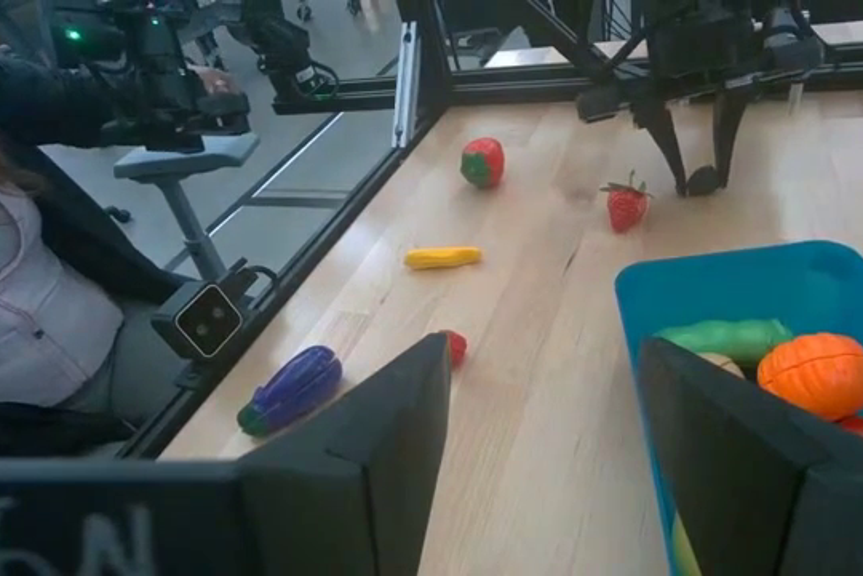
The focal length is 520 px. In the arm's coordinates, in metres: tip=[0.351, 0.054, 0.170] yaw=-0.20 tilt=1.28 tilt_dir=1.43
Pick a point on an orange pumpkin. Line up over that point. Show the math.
Orange pumpkin: at (819, 370)
Spot straight below the gripper: below the image
Error right in the image ≈ 0.126 m
Error up in the image ≈ 0.101 m
Image right, in the arm's axes = (cos(yaw), sin(yaw)) = (cos(-0.20), sin(-0.20)) = (0.980, -0.199)
Image up, in the arm's axes = (-sin(yaw), cos(yaw)) = (0.199, 0.980)
Move = error right × image right + error up × image up = 0.126 × (0.980, -0.199) + 0.101 × (0.199, 0.980) = (0.144, 0.074) m
Target = tip + move = (0.351, 0.054) + (0.144, 0.074) = (0.495, 0.128) m
Length of the move = √(0.144² + 0.074²) = 0.162 m
Already lined up (within 0.02 m)? 0.162 ≥ 0.02, so no
